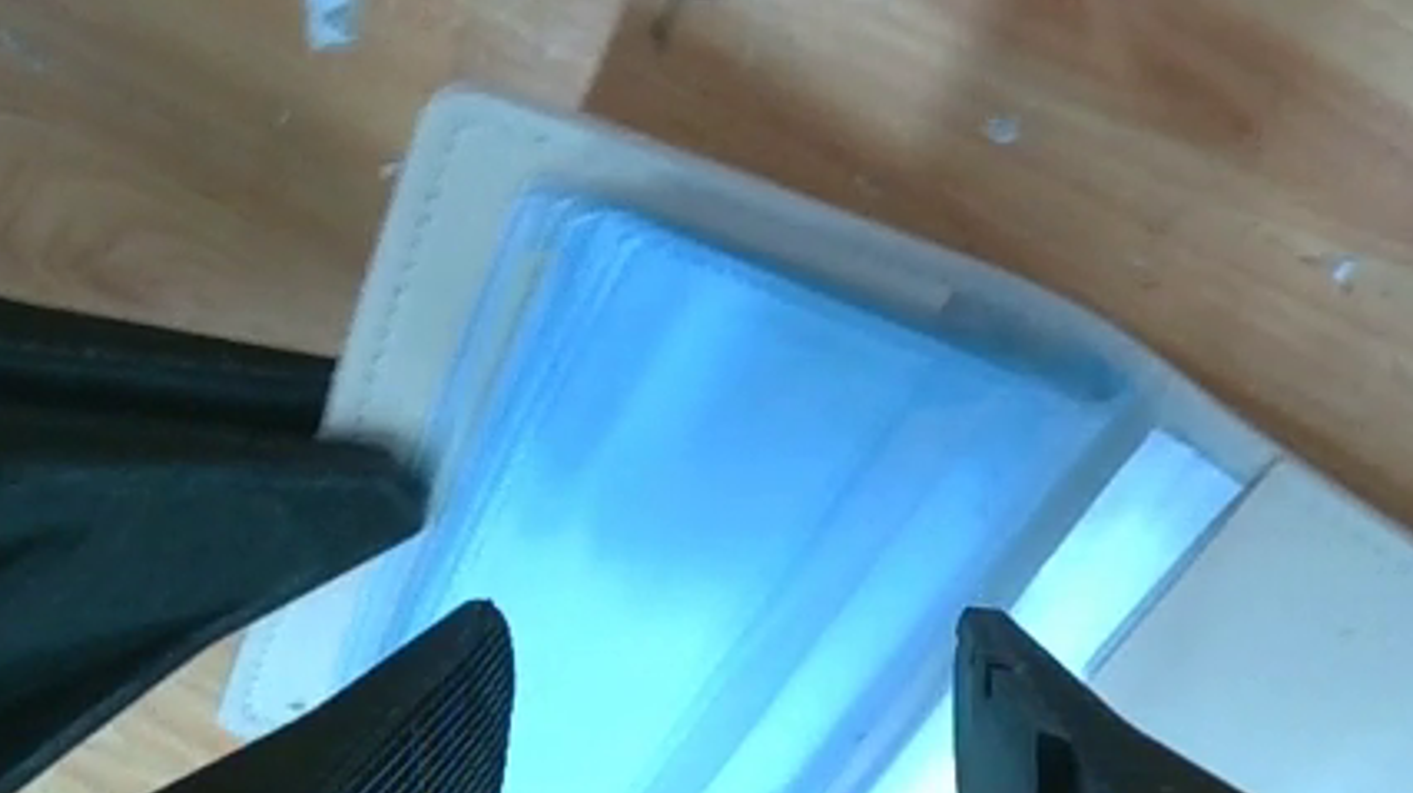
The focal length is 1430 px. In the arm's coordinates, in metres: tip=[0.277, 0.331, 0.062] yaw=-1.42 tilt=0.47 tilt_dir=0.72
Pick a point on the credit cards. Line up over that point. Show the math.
Credit cards: at (757, 532)
Going straight down, the gripper lands at: (778, 557)
Offset right in the image ≈ -0.003 m
Offset up in the image ≈ 0.003 m
Image right, in the arm's axes = (cos(yaw), sin(yaw)) = (cos(-1.42), sin(-1.42)) = (0.150, -0.989)
Image up, in the arm's axes = (-sin(yaw), cos(yaw)) = (0.989, 0.150)
Move = offset right × image right + offset up × image up = -0.003 × (0.150, -0.989) + 0.003 × (0.989, 0.150) = (0.003, 0.003) m
Goal = tip + move = (0.277, 0.331) + (0.003, 0.003) = (0.280, 0.334) m
Distance to move = √(0.003² + 0.003²) = 0.004 m
Lined up to begin with (within 0.02 m)? 0.004 < 0.02, so yes
